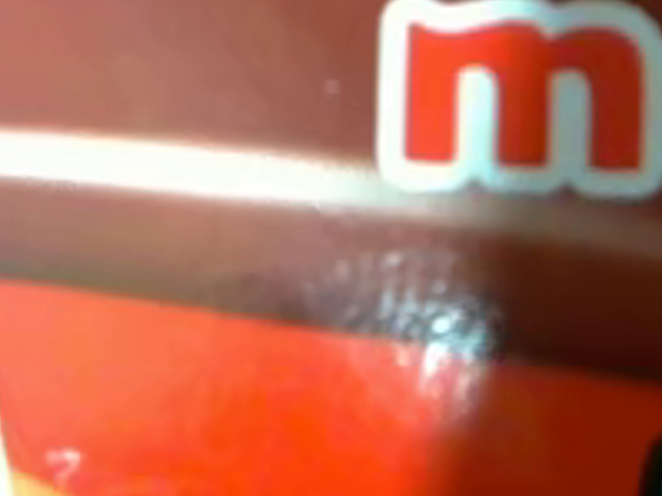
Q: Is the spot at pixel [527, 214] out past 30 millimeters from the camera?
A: yes
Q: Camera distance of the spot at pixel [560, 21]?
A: 48 millimeters.
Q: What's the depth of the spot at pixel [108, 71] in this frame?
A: 56 millimeters.
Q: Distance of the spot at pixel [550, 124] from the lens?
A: Around 50 millimeters.
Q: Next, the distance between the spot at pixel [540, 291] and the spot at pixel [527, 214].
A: That's roughly 4 millimeters.
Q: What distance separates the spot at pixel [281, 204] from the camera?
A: 55 millimeters, roughly.
